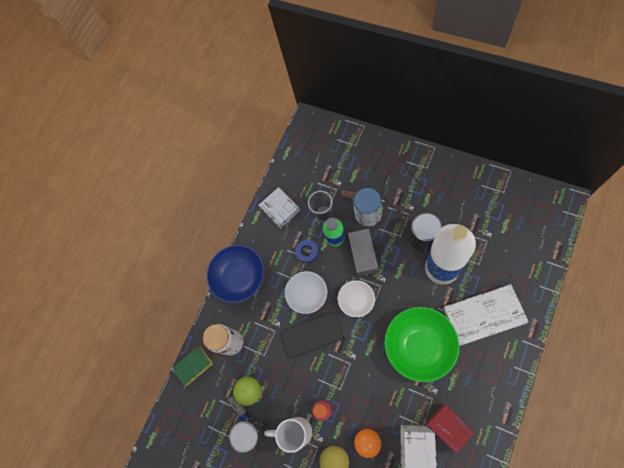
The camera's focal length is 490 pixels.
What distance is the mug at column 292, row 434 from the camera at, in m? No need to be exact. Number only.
1.2
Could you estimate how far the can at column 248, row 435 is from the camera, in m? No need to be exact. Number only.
1.1
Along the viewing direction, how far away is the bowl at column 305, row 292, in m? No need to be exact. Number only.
1.3
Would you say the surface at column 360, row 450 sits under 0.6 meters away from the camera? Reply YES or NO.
NO
